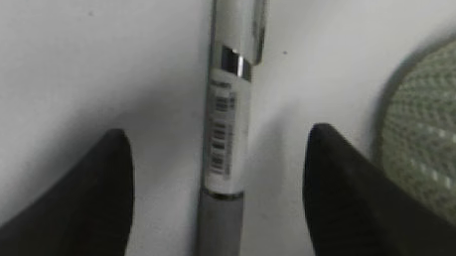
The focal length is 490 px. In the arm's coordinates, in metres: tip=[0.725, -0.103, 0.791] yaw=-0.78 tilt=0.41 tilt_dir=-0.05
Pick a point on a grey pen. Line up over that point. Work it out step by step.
Grey pen: pixel (235, 102)
Going straight down, the gripper lands at: (209, 152)
Error right in the image ≈ 0.006 m
Error up in the image ≈ 0.013 m
Image right, in the arm's axes = (cos(yaw), sin(yaw)) = (cos(-0.78), sin(-0.78)) = (0.711, -0.703)
Image up, in the arm's axes = (-sin(yaw), cos(yaw)) = (0.703, 0.711)
Move = error right · image right + error up · image up = 0.006 · (0.711, -0.703) + 0.013 · (0.703, 0.711) = (0.013, 0.005) m
Goal = tip + move = (0.725, -0.103) + (0.013, 0.005) = (0.738, -0.098) m
Length of the move = √(0.013² + 0.005²) = 0.014 m
Lined up already (within 0.02 m)? 0.014 < 0.02, so yes
